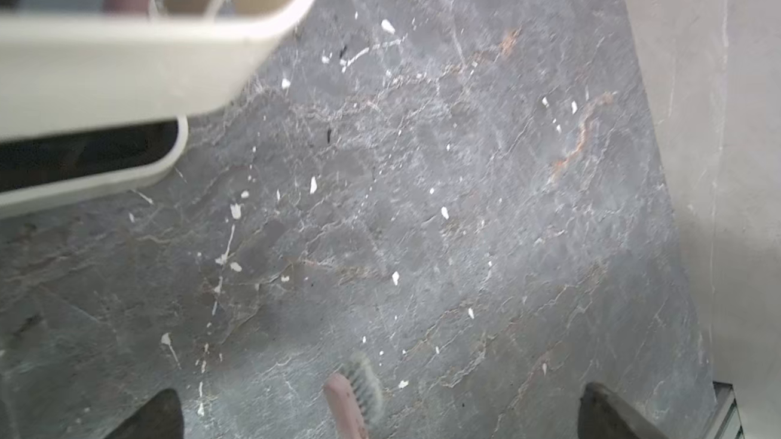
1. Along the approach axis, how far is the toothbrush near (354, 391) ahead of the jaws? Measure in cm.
Approx. 6.1 centimeters.
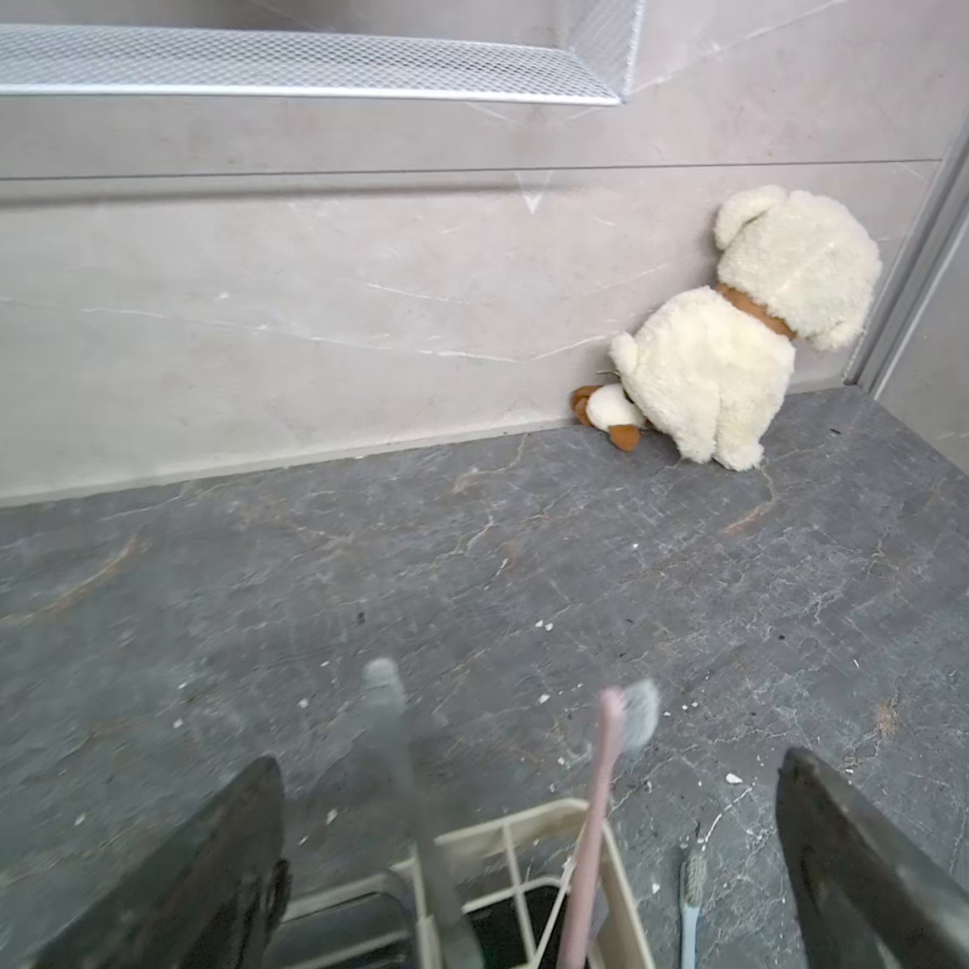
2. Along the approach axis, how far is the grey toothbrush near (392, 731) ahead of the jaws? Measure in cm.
Approx. 17.9 centimeters.
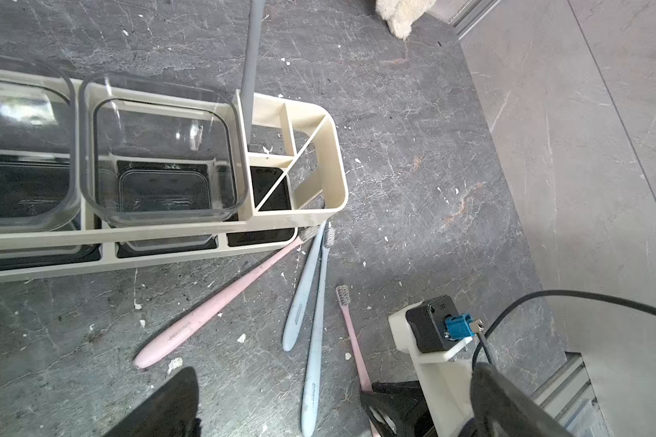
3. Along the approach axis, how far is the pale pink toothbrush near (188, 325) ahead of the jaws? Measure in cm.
Approx. 10.3 centimeters.
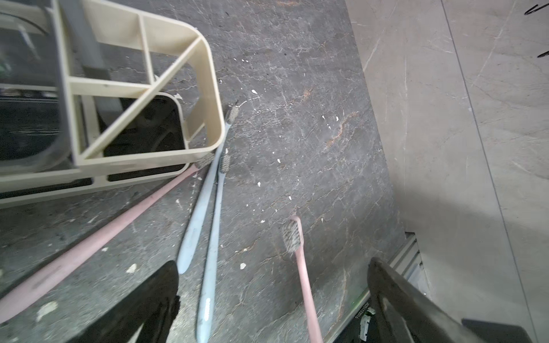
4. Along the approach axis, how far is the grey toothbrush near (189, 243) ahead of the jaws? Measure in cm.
Approx. 8.1 centimeters.
